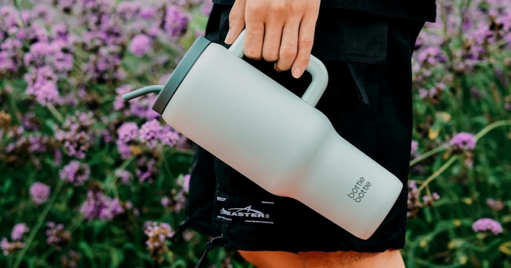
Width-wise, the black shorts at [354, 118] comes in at 13 inches.
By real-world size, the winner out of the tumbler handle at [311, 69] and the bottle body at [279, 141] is the bottle body.
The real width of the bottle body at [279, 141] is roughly 4 inches.
